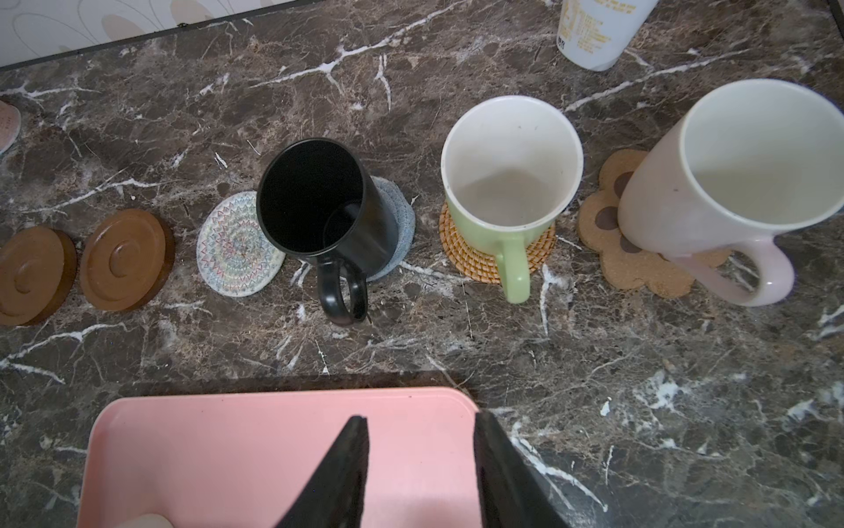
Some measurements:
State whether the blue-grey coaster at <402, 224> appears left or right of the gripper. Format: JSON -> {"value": "left"}
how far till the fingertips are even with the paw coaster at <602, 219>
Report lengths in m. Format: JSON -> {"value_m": 0.190}
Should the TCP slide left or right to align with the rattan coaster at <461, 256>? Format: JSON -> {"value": "right"}
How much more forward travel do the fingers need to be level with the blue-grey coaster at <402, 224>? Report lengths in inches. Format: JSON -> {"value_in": 8.4}
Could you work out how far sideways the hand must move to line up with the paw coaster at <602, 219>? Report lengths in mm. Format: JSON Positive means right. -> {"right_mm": 160}
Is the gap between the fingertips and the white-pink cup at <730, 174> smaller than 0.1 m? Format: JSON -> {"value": false}
